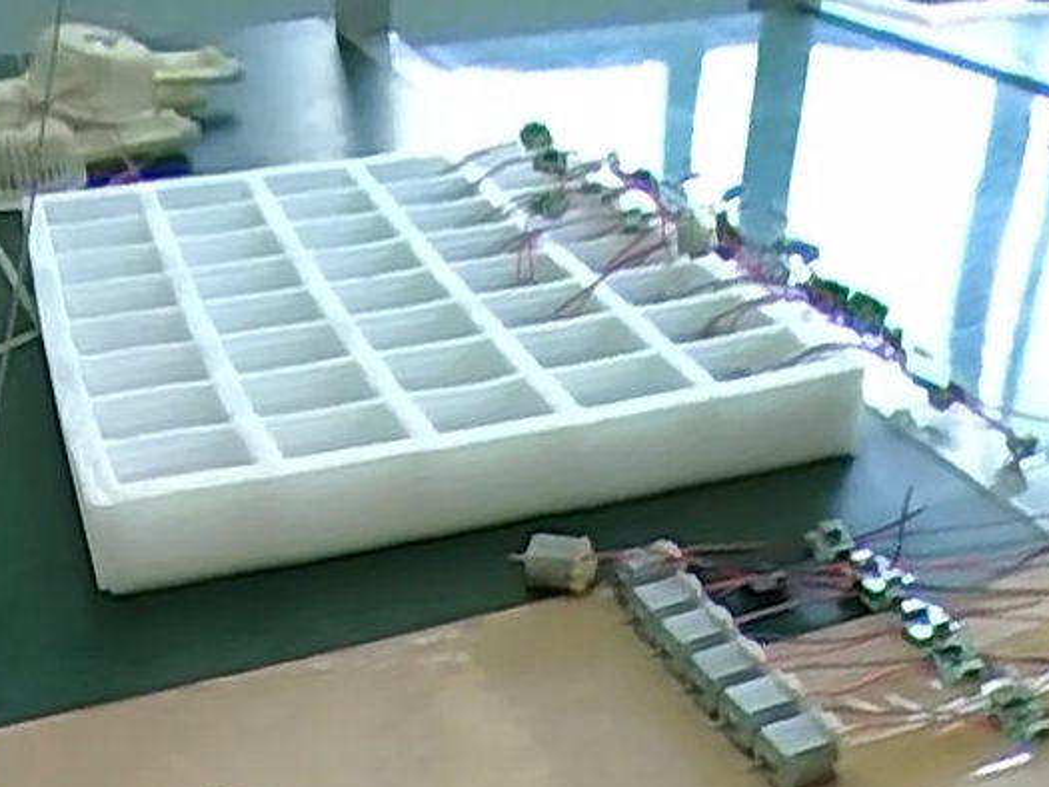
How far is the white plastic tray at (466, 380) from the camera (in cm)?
64.0
